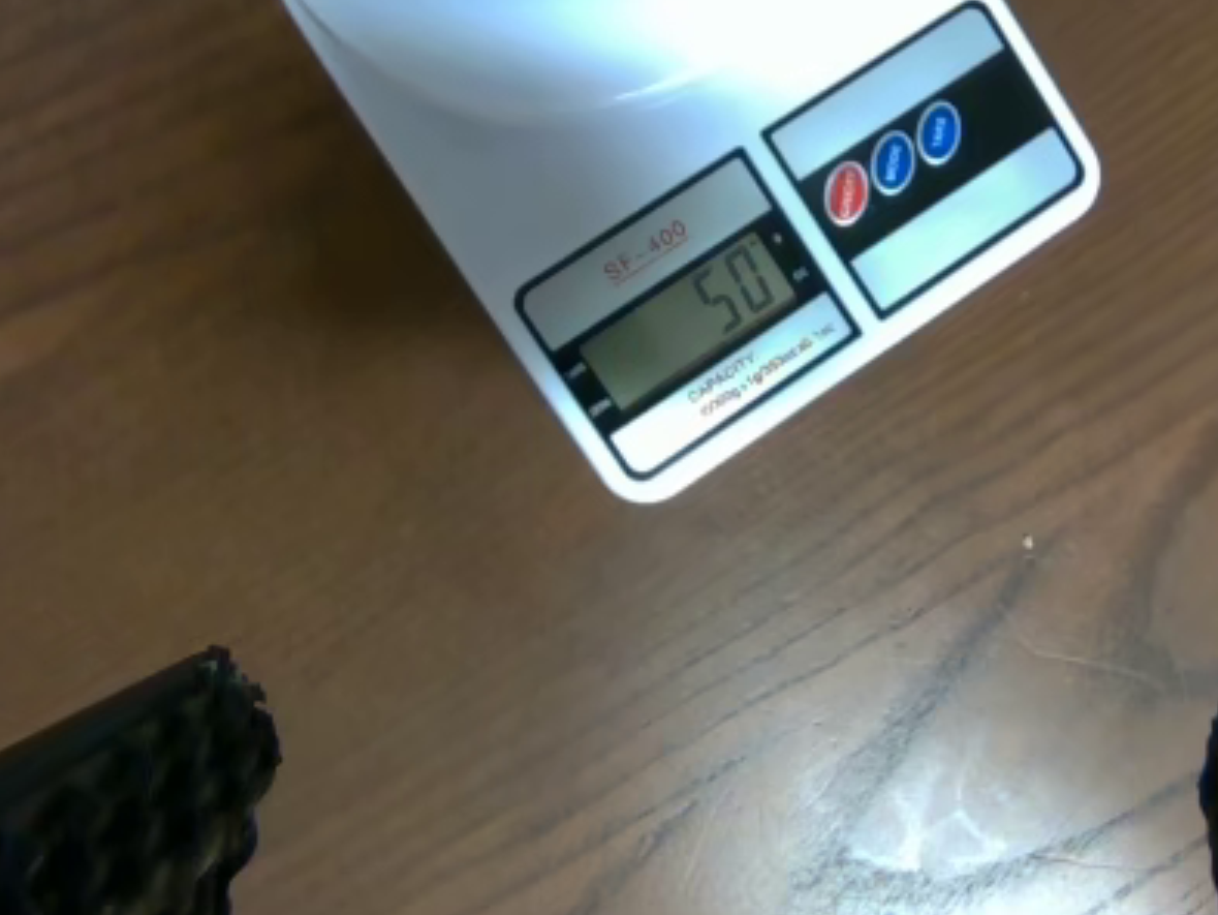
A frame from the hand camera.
If you cut the photo vertically between the display and the blue MODE button at (940, 128), would the blue MODE button at (940, 128) be on the left-hand piece? Answer: no
A box must be placed so both the blue MODE button at (940, 128) and the display are to its right in the image. Which one should it sit just beside, the display or the blue MODE button at (940, 128)? Answer: the display
